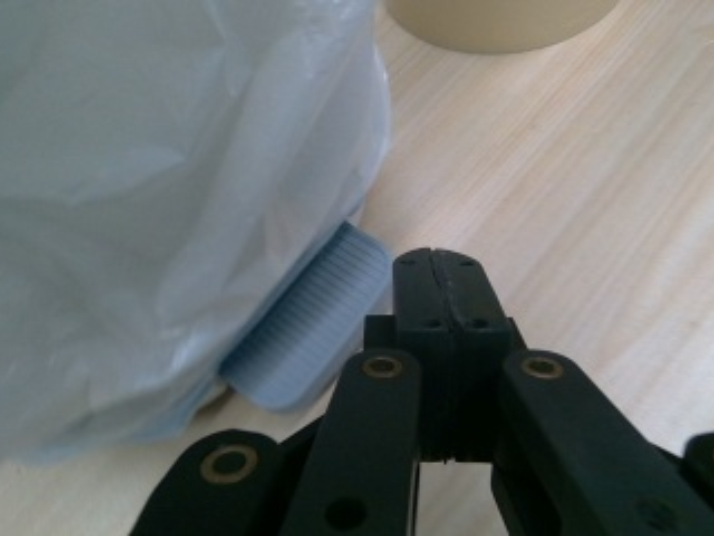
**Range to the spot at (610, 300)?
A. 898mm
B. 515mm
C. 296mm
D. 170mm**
D

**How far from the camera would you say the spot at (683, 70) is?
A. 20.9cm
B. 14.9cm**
A

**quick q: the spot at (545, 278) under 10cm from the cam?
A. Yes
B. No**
B

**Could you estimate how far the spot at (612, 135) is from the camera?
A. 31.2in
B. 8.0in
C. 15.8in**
B

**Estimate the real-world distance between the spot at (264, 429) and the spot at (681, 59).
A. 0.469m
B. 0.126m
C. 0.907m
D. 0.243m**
D

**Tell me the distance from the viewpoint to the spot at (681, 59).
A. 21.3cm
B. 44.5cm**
A

